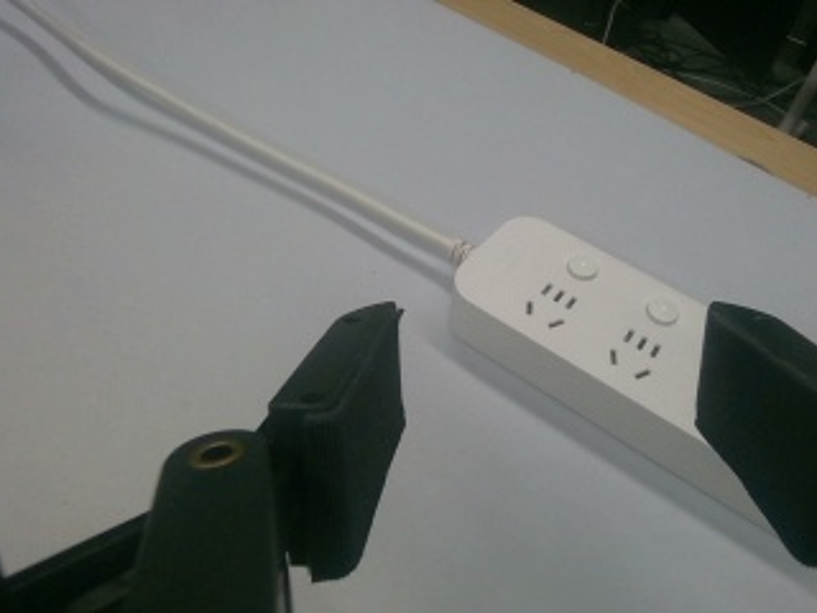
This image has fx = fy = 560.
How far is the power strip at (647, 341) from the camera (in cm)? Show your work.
Physical span ~ 7.2 cm
Endpoints: (597, 423), (678, 293)
Apparent span = sqrt((678 - 597)**2 + (423 - 293)**2) = 153 px
Distance = focal length * physical span / apparent span = 560 * 7.2 / 153 = 26.4 cm
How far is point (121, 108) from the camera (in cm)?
34.9
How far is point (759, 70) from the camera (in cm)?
158.0
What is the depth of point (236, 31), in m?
0.425
